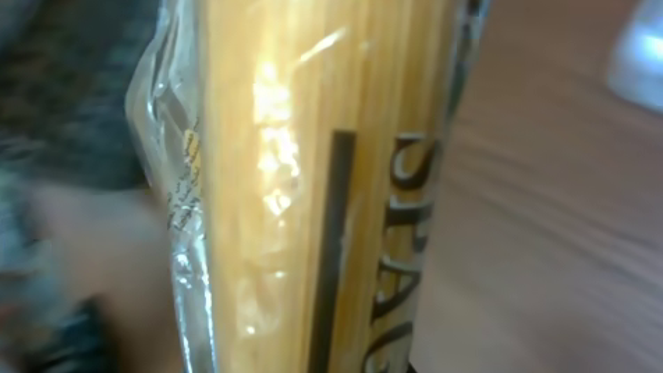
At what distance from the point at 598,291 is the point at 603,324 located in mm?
24

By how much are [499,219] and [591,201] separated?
7.0cm

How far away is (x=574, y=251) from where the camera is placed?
14.63 inches

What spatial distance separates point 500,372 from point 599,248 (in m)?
0.123

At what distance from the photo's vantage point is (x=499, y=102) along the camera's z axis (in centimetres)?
43.4

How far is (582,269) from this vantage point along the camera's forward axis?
0.366 metres

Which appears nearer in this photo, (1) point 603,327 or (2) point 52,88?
(1) point 603,327

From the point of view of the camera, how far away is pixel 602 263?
0.361 metres

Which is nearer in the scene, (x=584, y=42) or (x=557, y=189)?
(x=557, y=189)

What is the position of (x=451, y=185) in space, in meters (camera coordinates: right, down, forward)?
(0.111, -0.001, 0.430)

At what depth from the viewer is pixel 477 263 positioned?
0.401 meters

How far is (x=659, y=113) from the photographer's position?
374 millimetres

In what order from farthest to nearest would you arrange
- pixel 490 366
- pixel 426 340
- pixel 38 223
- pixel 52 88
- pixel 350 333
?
pixel 38 223 → pixel 52 88 → pixel 426 340 → pixel 490 366 → pixel 350 333

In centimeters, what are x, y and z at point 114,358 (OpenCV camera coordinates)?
(-27.0, 21.4, 54.5)

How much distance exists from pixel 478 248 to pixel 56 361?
0.488 metres

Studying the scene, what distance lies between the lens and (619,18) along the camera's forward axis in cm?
40.8

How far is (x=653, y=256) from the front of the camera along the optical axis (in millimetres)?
349

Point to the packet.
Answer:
[301,178]
